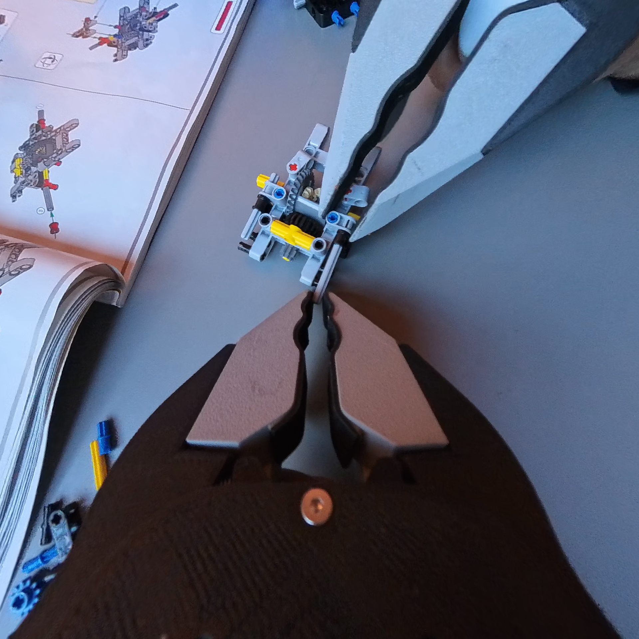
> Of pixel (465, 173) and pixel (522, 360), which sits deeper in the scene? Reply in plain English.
Pixel (465, 173) is further.
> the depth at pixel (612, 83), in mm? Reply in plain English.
185mm, roughly.
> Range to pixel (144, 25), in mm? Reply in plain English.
It's roughly 202mm from the lens.
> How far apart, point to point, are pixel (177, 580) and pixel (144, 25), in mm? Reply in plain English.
325mm or so.
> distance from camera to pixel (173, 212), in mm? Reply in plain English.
Looks like 170mm.
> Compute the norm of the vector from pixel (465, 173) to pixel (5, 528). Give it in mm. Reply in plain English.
approx 309mm
